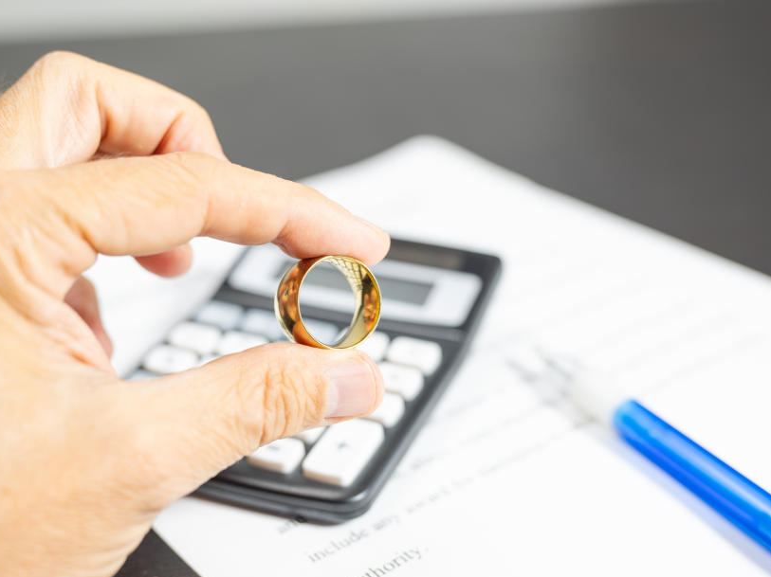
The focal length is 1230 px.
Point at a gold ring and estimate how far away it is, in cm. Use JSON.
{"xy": [360, 297], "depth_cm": 31.7}
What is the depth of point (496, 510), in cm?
29.8
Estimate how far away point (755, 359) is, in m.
0.349
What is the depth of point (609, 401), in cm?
32.3
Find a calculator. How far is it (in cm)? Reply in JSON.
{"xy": [396, 344], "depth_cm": 34.3}
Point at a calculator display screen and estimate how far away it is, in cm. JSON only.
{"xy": [385, 284], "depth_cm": 37.7}
